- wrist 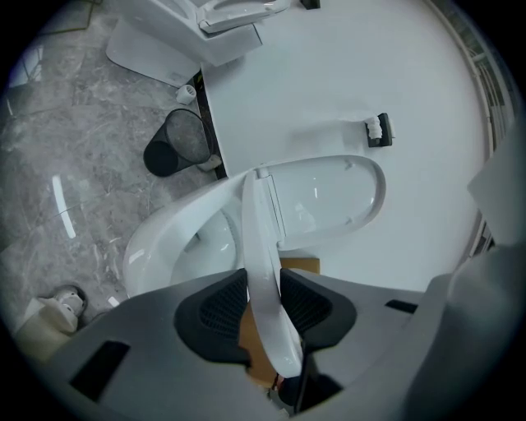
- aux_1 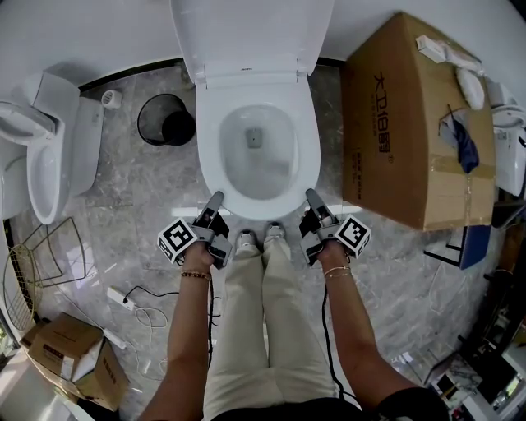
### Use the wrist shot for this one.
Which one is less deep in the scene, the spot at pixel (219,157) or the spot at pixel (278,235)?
The spot at pixel (278,235)

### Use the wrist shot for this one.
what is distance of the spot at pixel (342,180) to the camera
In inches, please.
About 17.7 inches

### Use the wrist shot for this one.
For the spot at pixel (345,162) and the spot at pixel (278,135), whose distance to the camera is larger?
The spot at pixel (278,135)

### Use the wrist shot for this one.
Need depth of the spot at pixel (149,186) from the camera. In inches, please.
About 17.3 inches

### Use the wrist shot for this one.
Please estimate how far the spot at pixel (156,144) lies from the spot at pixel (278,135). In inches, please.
About 25.1 inches

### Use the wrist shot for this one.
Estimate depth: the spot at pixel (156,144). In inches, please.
About 17.0 inches

